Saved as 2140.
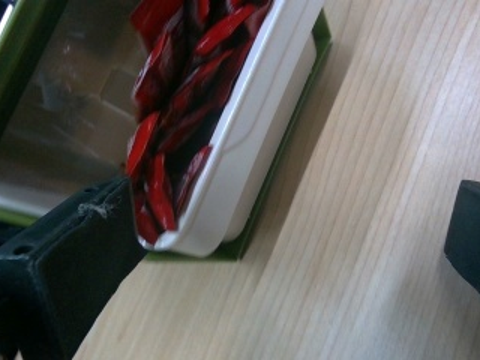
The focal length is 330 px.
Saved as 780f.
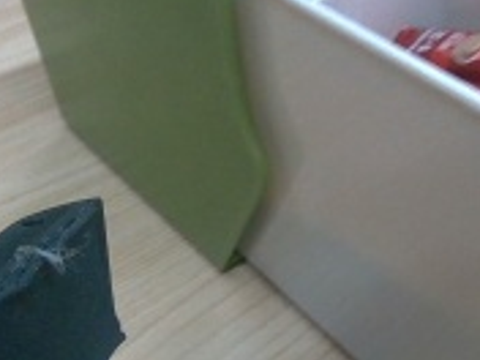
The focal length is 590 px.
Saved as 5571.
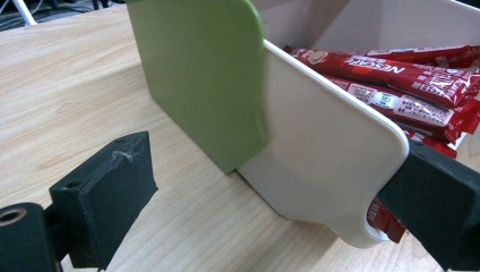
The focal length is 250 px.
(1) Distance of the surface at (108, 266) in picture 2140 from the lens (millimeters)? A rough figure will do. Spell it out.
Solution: seventy-eight millimetres
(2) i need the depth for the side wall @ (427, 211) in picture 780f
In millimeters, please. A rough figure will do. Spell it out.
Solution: one hundred eleven millimetres
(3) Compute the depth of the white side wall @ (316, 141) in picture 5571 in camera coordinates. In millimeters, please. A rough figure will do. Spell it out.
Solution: ninety-four millimetres
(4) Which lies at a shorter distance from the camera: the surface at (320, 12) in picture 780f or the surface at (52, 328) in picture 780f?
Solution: the surface at (52, 328) in picture 780f
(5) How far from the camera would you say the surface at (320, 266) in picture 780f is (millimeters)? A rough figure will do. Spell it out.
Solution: one hundred sixty-nine millimetres
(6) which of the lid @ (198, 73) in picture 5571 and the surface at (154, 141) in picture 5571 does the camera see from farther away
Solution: the surface at (154, 141) in picture 5571
